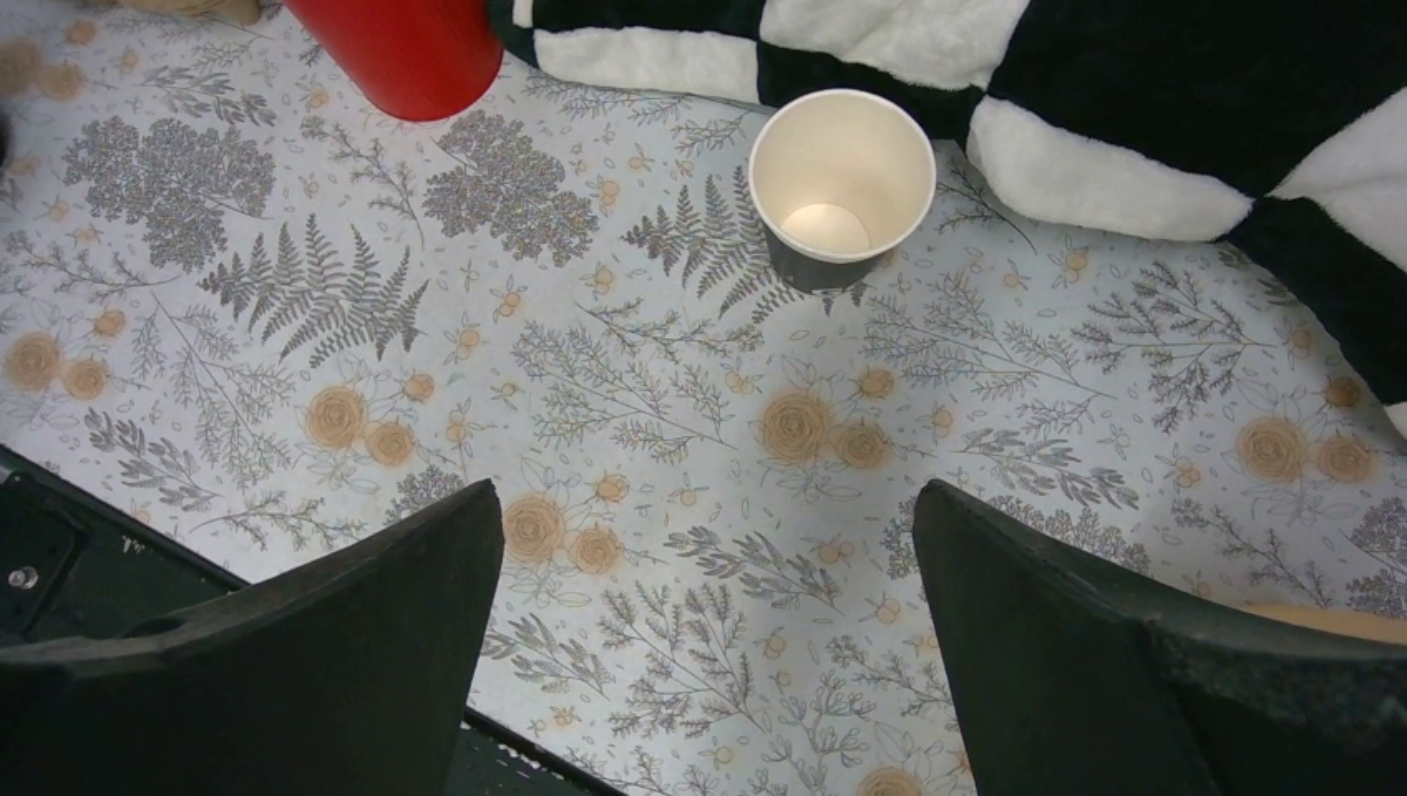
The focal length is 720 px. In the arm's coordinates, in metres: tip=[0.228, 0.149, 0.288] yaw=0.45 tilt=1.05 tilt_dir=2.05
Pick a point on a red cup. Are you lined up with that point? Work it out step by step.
Red cup: pixel (417, 50)
Spot straight below the gripper: (744, 517)
Offset right in the picture ~ -0.188 m
Offset up in the picture ~ 0.275 m
Picture right, in the arm's axes = (cos(yaw), sin(yaw)) = (cos(0.45), sin(0.45)) = (0.900, 0.435)
Picture up, in the arm's axes = (-sin(yaw), cos(yaw)) = (-0.435, 0.900)
Move = offset right * picture right + offset up * picture up = -0.188 * (0.900, 0.435) + 0.275 * (-0.435, 0.900) = (-0.289, 0.166) m
New position = tip + move = (0.228, 0.149) + (-0.289, 0.166) = (-0.061, 0.315) m
Length of the move = sqrt((-0.289)**2 + 0.166**2) = 0.333 m
Lined up (within 0.02 m)? 0.333 >= 0.02, so no
